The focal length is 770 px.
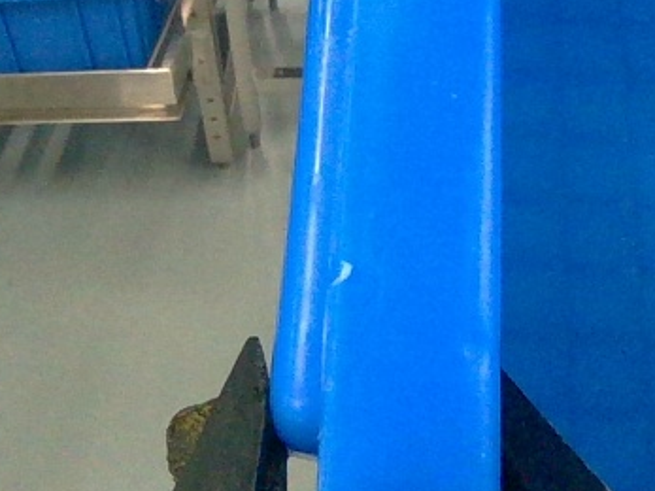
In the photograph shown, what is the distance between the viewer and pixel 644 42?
0.810 feet

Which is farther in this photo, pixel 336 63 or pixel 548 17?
pixel 548 17

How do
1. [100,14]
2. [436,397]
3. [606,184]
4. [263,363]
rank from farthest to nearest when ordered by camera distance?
[100,14], [606,184], [263,363], [436,397]

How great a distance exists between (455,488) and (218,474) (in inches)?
0.89

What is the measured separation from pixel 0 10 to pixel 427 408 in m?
1.315

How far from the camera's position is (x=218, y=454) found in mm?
77

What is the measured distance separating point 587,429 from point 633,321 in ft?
0.112

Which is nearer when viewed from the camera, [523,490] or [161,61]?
[523,490]

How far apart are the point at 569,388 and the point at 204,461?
0.554 feet

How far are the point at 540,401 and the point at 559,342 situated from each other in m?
0.018

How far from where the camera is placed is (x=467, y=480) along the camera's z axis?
6.8 cm

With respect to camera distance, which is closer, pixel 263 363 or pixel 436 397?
pixel 436 397

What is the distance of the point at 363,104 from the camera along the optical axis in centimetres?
7.5

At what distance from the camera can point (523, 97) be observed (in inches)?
9.53

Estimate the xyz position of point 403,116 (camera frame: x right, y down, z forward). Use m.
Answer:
(0.007, -0.013, 0.074)

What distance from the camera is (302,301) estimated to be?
7.3cm

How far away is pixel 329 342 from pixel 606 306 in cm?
17.7

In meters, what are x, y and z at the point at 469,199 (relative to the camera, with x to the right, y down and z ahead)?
(0.013, -0.004, 0.071)

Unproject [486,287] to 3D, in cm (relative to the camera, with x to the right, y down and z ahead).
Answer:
(1.4, 0.4, 7.0)

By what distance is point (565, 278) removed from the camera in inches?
9.07

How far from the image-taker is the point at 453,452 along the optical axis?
68 millimetres

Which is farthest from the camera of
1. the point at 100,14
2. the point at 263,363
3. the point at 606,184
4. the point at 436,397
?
the point at 100,14

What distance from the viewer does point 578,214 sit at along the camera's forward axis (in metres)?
0.234
